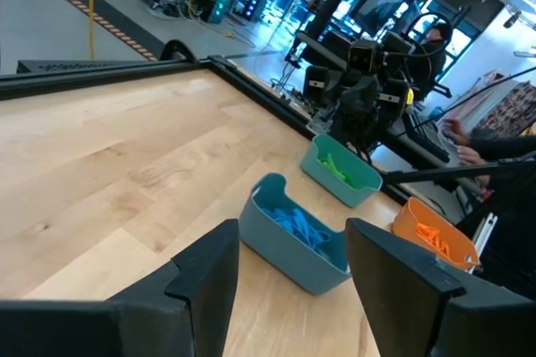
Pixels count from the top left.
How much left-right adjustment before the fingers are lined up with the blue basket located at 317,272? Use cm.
right 5.1
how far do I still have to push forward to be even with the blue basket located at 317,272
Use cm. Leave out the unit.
20.6
